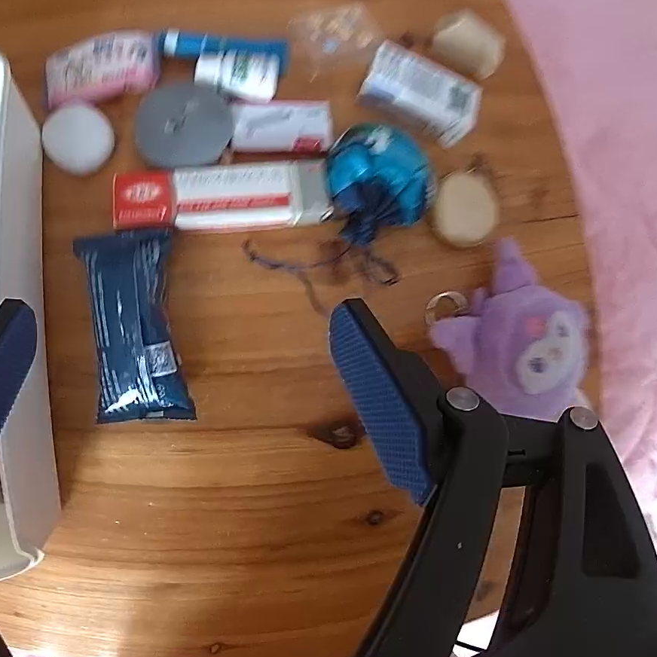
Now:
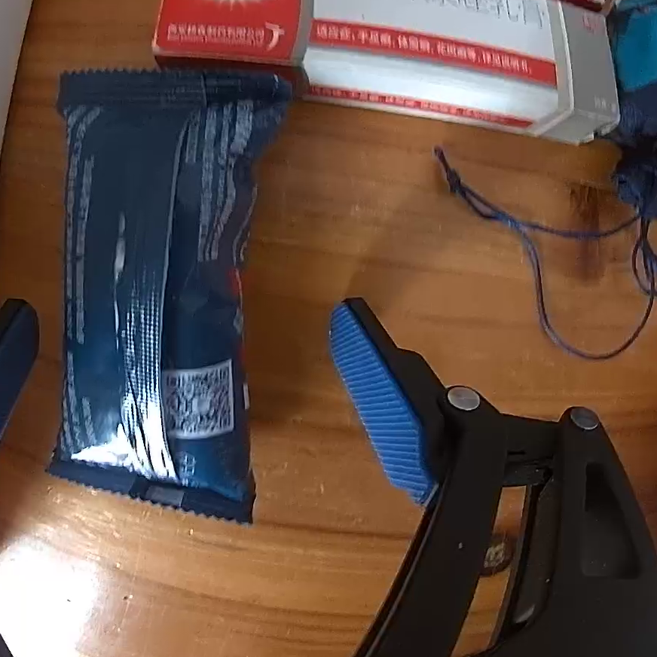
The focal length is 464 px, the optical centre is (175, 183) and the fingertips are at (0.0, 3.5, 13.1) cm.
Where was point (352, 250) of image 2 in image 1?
[213, 293]
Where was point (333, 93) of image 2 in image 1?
[190, 230]
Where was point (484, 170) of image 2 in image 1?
[272, 246]
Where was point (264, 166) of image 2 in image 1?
[167, 265]
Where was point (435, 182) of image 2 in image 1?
[246, 257]
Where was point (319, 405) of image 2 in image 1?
[214, 364]
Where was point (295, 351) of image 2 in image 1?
[197, 340]
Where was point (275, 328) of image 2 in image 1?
[186, 332]
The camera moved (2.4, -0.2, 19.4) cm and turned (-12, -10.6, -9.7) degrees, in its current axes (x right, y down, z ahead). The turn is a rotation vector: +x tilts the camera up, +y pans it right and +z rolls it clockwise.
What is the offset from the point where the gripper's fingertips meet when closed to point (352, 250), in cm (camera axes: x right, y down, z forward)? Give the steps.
Same point in image 1: (213, 293)
Lens distortion: too large to triangulate
Depth by eye ~ 14.5 cm
Right of the camera ~ 5.9 cm
Down from the camera ~ 2.2 cm
From the fingertips = (right, down, depth) - fingertips = (5.9, 2.2, 14.5) - (0.0, 3.5, 13.1) = (5.9, -1.3, 1.4) cm
Would closing now pinch that exact spot? no
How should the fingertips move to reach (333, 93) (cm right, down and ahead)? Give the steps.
Same point in image 1: (190, 230)
Lens distortion: too large to triangulate
Depth by eye ~ 14.2 cm
Right of the camera ~ 5.1 cm
Down from the camera ~ -2.9 cm
From the fingertips = (right, down, depth) - fingertips = (5.1, -2.9, 14.2) - (0.0, 3.5, 13.1) = (5.1, -6.4, 1.1) cm
Would closing now pinch that exact spot? no
